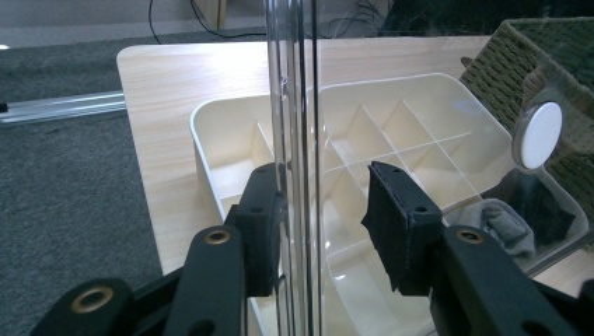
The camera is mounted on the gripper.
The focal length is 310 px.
Seen from the camera, the spot at pixel (x=566, y=185) lies at a depth of 34.4 centimetres.
The spot at pixel (x=341, y=307) appears at a camera distance of 19.3 centimetres.
Taking depth into account, the spot at pixel (x=395, y=214) and the spot at pixel (x=35, y=14) are 165.2 centimetres apart.
Of the spot at pixel (x=37, y=256) and the spot at pixel (x=35, y=14), the camera is farther from the spot at pixel (x=35, y=14).
The front-to-back separation from the spot at pixel (x=395, y=214) back to the spot at pixel (x=4, y=228) is 69.9 centimetres.
